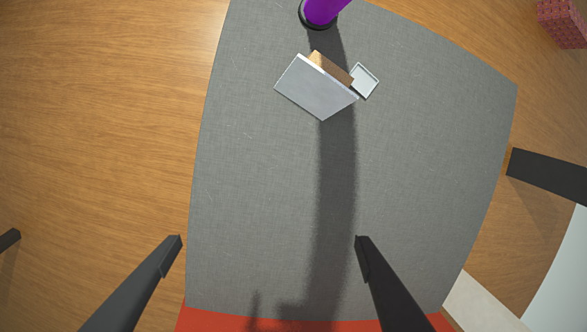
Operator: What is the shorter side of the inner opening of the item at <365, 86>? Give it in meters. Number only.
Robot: 0.050
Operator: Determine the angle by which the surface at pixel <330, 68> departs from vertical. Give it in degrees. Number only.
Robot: 90
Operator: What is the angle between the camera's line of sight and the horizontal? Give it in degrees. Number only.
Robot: 74
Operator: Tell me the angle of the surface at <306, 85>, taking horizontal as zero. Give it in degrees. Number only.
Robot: 66
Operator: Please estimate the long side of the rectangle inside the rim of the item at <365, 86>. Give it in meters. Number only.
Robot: 0.063
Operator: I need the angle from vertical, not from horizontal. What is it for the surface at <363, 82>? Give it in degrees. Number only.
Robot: 90
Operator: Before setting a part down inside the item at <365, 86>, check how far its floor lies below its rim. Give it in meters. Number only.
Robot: 0.008
